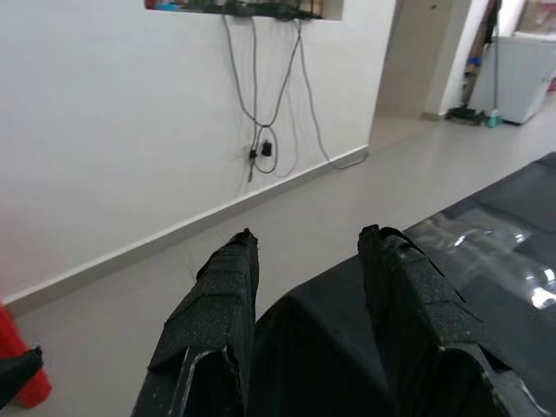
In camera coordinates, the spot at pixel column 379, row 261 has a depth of 8.5 centimetres.
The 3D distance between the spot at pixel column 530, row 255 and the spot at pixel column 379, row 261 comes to 25.9 centimetres.
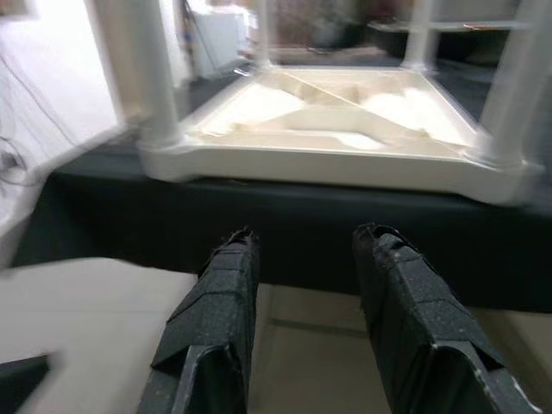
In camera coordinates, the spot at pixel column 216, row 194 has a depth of 32.0 centimetres.
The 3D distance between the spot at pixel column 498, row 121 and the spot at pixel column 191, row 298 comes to 27.4 centimetres.
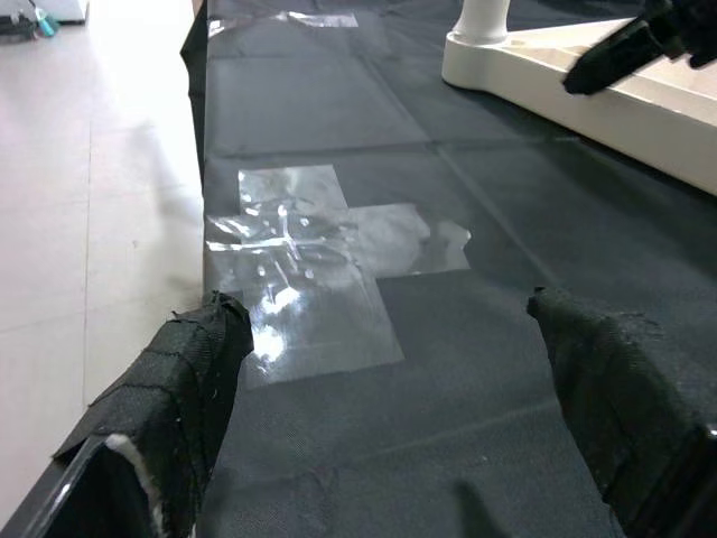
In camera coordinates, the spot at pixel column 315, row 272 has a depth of 21.3 centimetres.
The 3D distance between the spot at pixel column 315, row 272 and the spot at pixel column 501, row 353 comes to 9.0 centimetres.
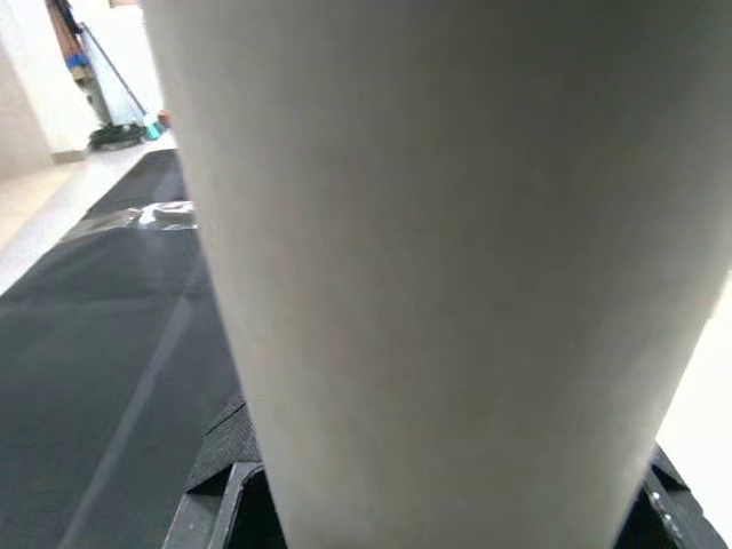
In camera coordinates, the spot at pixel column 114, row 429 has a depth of 22.5 centimetres.
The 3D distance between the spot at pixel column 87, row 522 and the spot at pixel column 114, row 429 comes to 4.6 centimetres.
